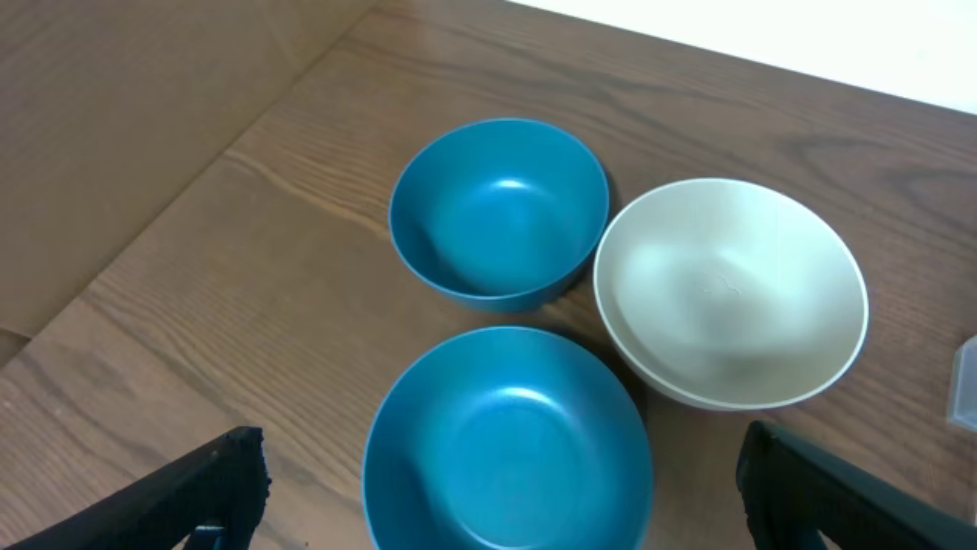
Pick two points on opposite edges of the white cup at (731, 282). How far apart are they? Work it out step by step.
True size ≈ 16.1 cm
Edges: (731, 181), (731, 408)
Size in pixels = 408 - 181 = 227 px
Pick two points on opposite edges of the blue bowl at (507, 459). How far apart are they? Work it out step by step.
True size ≈ 16.7 cm
Edges: (370, 438), (644, 438)
Size in pixels = 644 - 370 = 274 px
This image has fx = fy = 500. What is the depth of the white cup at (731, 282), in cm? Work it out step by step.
Depth = focal length · true size / size in pixels = 500 · 16.1 / 227 = 35.5 cm
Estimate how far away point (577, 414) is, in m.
0.339
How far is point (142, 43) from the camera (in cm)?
43.3
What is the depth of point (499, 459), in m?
0.342
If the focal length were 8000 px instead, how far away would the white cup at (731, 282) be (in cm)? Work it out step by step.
Depth = focal length · true size / size in pixels = 8000 · 16.1 / 227 = 567.4 cm
